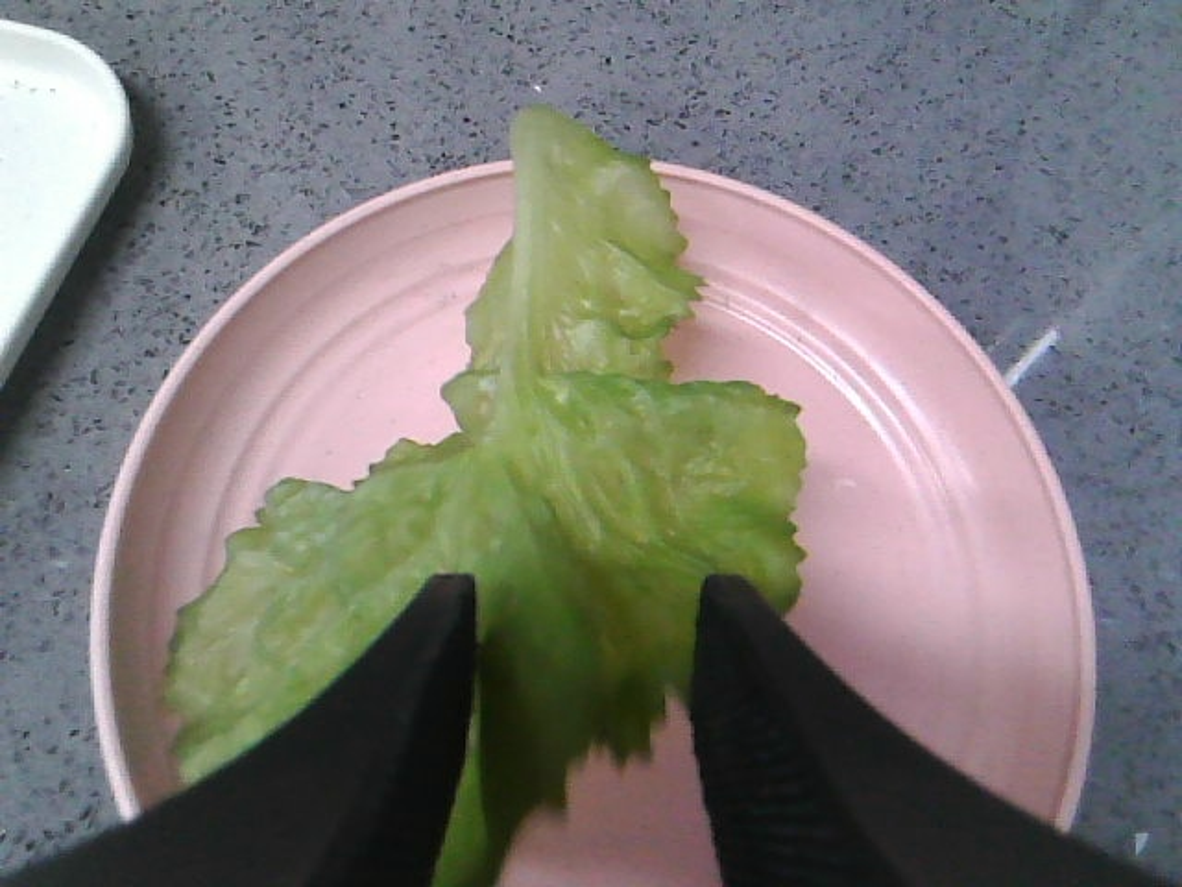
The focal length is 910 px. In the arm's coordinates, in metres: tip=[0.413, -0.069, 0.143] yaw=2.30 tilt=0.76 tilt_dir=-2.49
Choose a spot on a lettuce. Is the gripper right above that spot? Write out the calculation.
Lettuce: pixel (593, 485)
Where the gripper would land: (573, 667)
Offset right in the picture: about 0.003 m
Offset up in the picture: about 0.031 m
Picture right, in the arm's axes = (cos(yaw), sin(yaw)) = (cos(2.30), sin(2.30)) = (-0.666, 0.746)
Picture up, in the arm's axes = (-sin(yaw), cos(yaw)) = (-0.746, -0.666)
Move = offset right * picture right + offset up * picture up = 0.003 * (-0.666, 0.746) + 0.031 * (-0.746, -0.666) = (-0.025, -0.018) m
Target = tip + move = (0.413, -0.069) + (-0.025, -0.018) = (0.388, -0.087) m
Distance to move = sqrt((-0.025)^2 + (-0.018)^2) = 0.031 m
Lined up (within 0.02 m)? 0.031 >= 0.02, so no
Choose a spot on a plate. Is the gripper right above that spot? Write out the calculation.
Plate: pixel (946, 601)
Where the gripper would land: (573, 667)
Offset right in the picture: about 0.088 m
Offset up in the picture: about 0.023 m
Picture right, in the arm's axes = (cos(yaw), sin(yaw)) = (cos(2.30), sin(2.30)) = (-0.666, 0.746)
Picture up, in the arm's axes = (-sin(yaw), cos(yaw)) = (-0.746, -0.666)
Move = offset right * picture right + offset up * picture up = 0.088 * (-0.666, 0.746) + 0.023 * (-0.746, -0.666) = (-0.076, 0.050) m
Target = tip + move = (0.413, -0.069) + (-0.076, 0.050) = (0.337, -0.019) m
Distance to move = sqrt((-0.076)^2 + 0.050^2) = 0.091 m
Lined up (within 0.02 m)? 0.091 >= 0.02, so no
